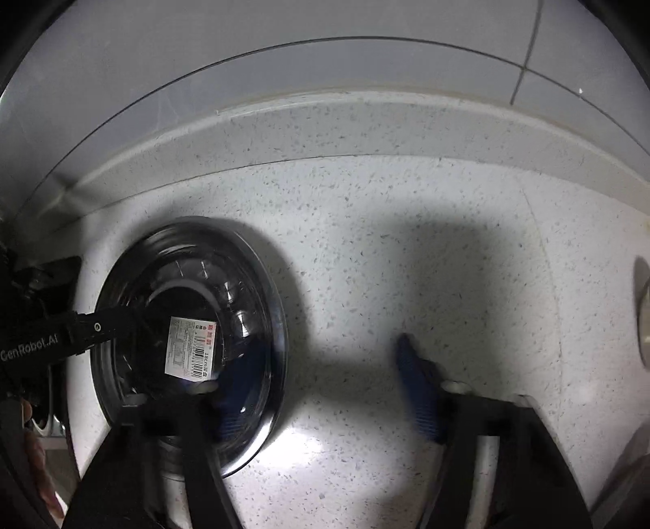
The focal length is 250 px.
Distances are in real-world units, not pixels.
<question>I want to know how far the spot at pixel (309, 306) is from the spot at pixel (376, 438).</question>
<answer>8.5 centimeters</answer>
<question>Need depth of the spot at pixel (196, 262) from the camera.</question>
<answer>14.4 centimeters</answer>
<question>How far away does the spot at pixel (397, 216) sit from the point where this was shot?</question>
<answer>15.0 centimeters</answer>
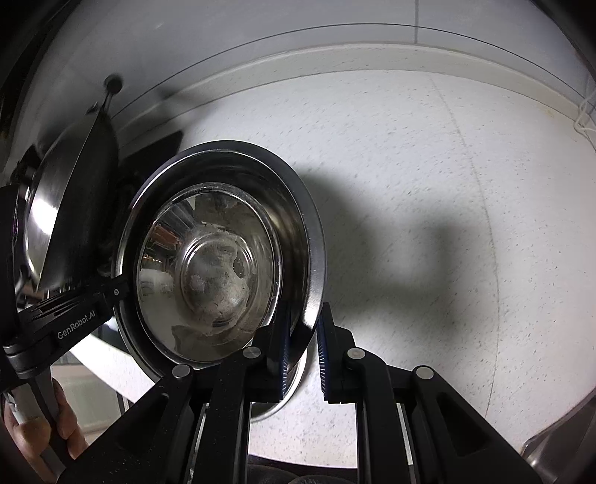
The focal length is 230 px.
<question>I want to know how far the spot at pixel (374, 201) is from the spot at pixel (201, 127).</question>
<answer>28.9 centimeters</answer>
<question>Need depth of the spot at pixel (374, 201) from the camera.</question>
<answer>21.8 centimeters</answer>
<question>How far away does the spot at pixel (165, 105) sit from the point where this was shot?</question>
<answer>30.3 centimeters</answer>
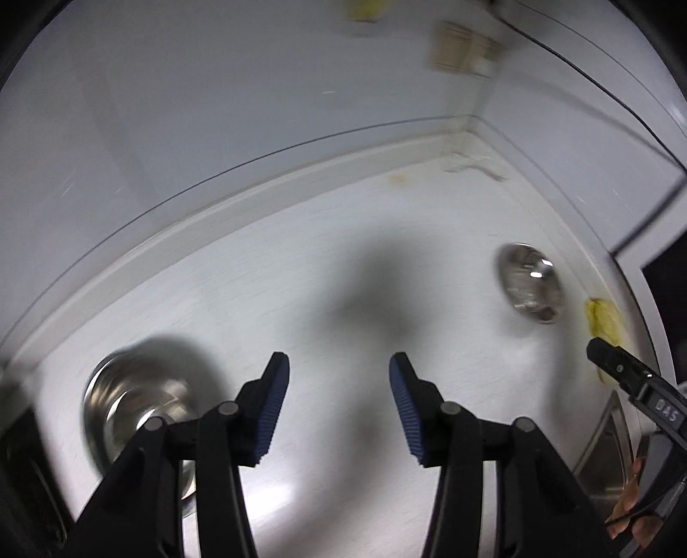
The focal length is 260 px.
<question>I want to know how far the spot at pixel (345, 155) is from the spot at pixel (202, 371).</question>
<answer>31.6 centimeters</answer>
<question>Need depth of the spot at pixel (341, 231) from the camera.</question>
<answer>32.2 centimeters</answer>
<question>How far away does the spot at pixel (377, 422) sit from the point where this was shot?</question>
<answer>22.9 centimeters</answer>
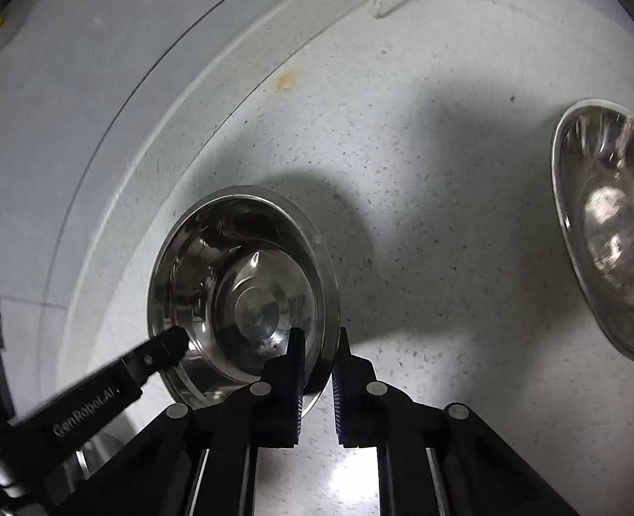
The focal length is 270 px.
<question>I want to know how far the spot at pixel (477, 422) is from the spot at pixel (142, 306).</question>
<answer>24.7 centimeters</answer>
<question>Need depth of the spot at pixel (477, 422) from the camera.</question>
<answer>5.7 centimeters</answer>
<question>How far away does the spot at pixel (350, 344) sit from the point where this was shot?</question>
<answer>12.7 centimeters</answer>
